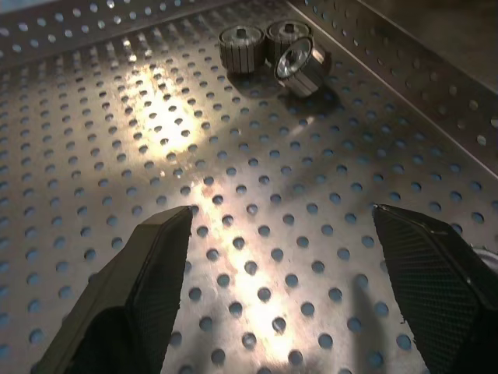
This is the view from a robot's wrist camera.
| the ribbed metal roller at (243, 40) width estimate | 1.4 in |
